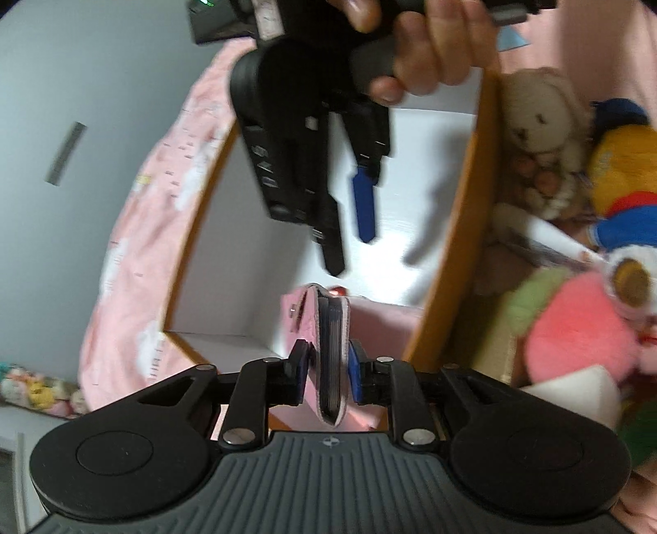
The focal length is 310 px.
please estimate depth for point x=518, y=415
6.0 cm.
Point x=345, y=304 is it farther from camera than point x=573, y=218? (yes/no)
No.
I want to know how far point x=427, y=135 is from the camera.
26.1 cm.
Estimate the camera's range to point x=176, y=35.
156.2 cm.
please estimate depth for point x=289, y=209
15.6 cm.
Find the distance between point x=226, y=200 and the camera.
29.1 cm.
